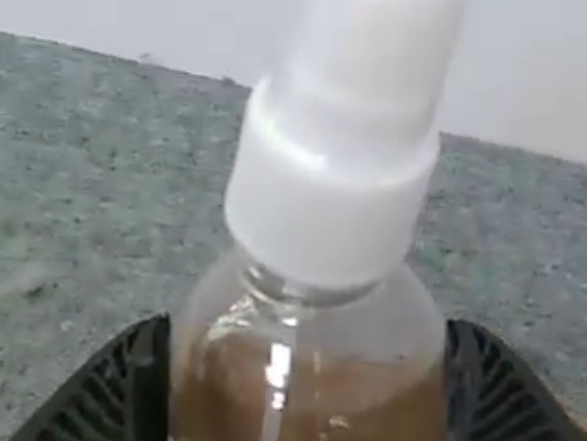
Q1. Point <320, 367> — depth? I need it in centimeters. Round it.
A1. 11 centimetres

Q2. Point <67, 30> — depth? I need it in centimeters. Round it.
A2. 40 centimetres

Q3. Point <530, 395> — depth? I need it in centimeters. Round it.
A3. 11 centimetres

